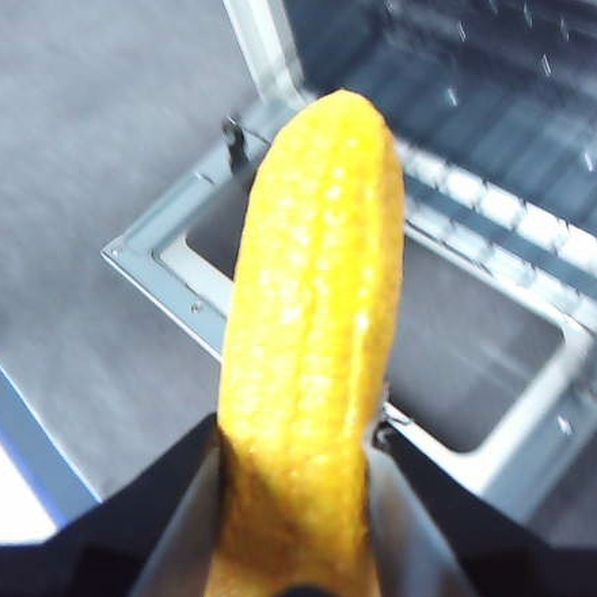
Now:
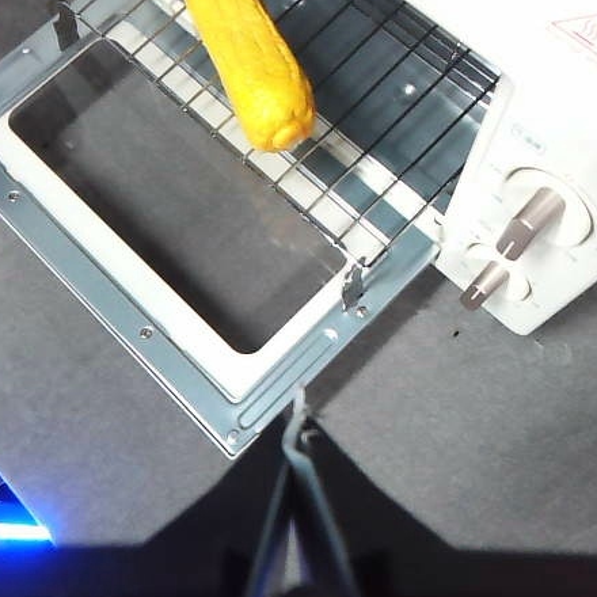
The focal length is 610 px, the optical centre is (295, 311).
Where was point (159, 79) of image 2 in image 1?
hidden
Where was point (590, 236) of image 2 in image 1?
out of view
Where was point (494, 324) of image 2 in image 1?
out of view
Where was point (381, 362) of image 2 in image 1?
out of view
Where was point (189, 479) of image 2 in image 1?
out of view
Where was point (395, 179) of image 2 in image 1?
out of view
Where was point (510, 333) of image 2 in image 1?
out of view
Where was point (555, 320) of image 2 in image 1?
out of view
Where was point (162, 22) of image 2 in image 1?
hidden
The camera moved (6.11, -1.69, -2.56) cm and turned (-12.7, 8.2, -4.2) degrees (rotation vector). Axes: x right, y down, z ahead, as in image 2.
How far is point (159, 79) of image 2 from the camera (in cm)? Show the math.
In image 1: hidden, so can't triangulate
Depth ≈ 40.5 cm
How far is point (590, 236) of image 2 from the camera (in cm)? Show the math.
In image 1: out of view, so can't triangulate
Depth ≈ 21.6 cm
